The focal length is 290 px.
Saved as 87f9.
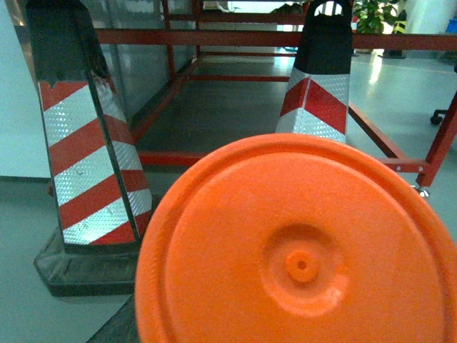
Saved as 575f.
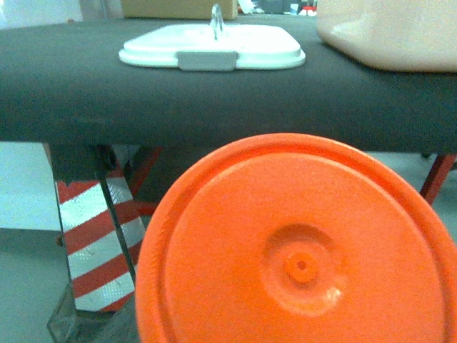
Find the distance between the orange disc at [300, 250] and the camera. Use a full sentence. Along the camera's viewing axis, the orange disc at [300, 250] is 7.4 centimeters out.
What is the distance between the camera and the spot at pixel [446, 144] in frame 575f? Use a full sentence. The distance between the lens and the spot at pixel [446, 144] in frame 575f is 30.0 centimeters.
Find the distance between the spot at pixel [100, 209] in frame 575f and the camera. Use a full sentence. The spot at pixel [100, 209] in frame 575f lies at roughly 68.3 centimeters from the camera.
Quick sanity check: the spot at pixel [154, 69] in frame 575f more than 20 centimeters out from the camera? yes
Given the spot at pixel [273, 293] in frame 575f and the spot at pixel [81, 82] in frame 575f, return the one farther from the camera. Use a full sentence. Of the spot at pixel [273, 293] in frame 575f and the spot at pixel [81, 82] in frame 575f, the one with the larger depth is the spot at pixel [81, 82] in frame 575f.
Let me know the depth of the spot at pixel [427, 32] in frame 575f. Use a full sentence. The depth of the spot at pixel [427, 32] in frame 575f is 27.1 centimeters.
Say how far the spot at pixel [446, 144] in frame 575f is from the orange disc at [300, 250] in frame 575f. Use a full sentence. In the real scene, the spot at pixel [446, 144] in frame 575f and the orange disc at [300, 250] in frame 575f are separated by 31.1 centimeters, point to point.
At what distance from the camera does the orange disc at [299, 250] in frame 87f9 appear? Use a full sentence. The distance between the lens and the orange disc at [299, 250] in frame 87f9 is 8.3 centimeters.
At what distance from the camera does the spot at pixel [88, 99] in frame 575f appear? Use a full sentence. The camera sees the spot at pixel [88, 99] in frame 575f at a depth of 28.3 centimeters.
